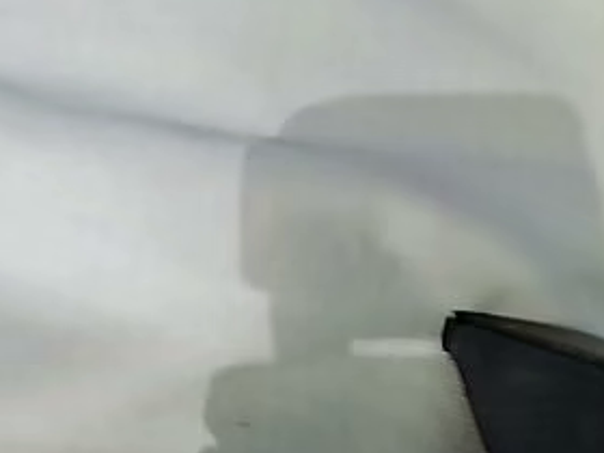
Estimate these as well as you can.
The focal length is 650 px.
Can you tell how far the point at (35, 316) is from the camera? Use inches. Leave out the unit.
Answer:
4
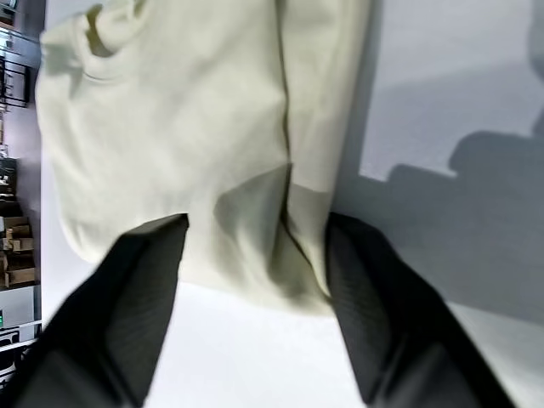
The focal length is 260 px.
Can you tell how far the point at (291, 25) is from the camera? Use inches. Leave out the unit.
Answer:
3
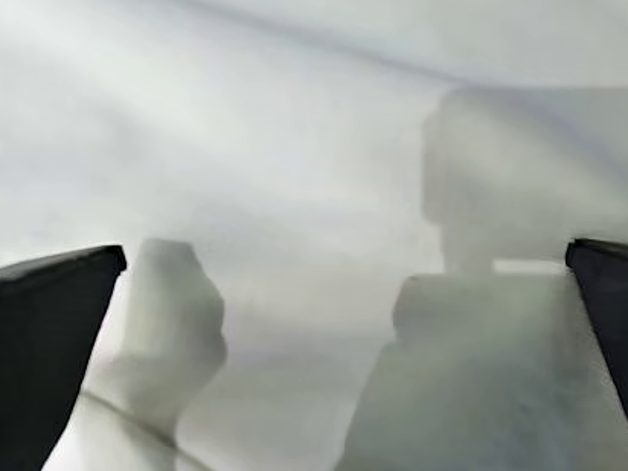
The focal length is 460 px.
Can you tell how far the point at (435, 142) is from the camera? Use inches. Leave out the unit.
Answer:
4
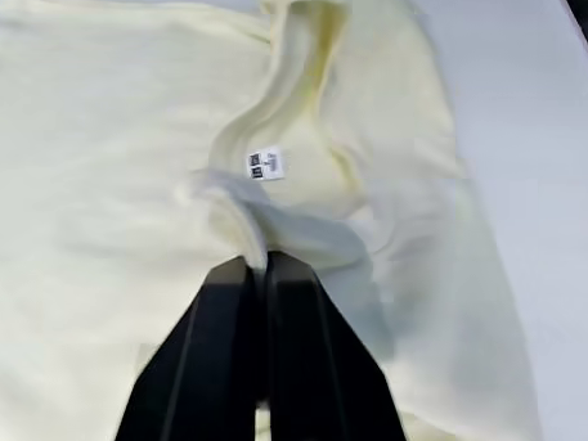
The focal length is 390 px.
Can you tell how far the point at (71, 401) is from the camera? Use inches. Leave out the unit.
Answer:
6
